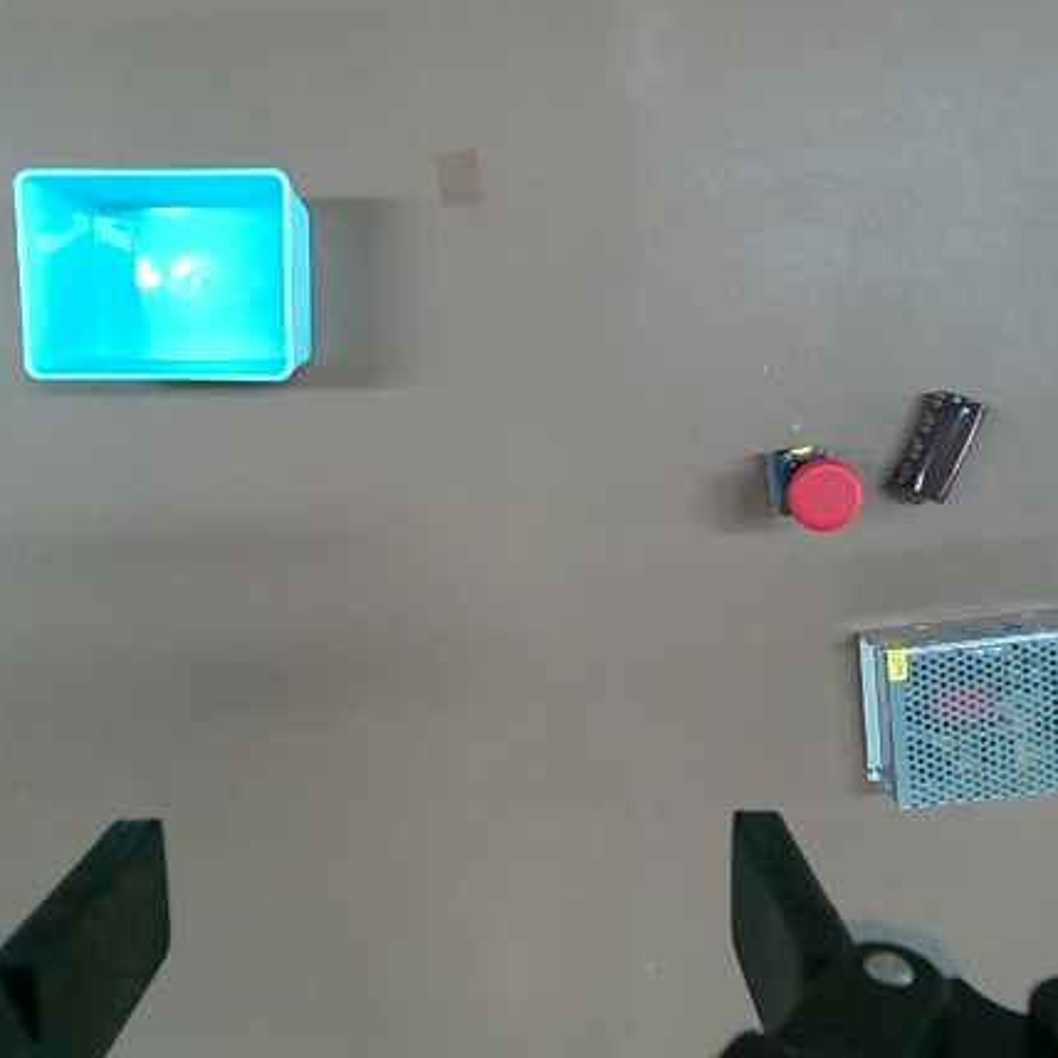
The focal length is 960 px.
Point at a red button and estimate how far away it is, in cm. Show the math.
Position in the image: (829, 488)
Edges: (787, 494), (861, 494)
Span in pixels = 861 - 787 = 74 px
Real span ≈ 3.9 cm
Depth = focal length * real span / span in pixels = 960 * 3.9 / 74 = 50.6 cm
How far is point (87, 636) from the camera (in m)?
0.59
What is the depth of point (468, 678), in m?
0.59
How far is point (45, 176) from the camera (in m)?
0.49
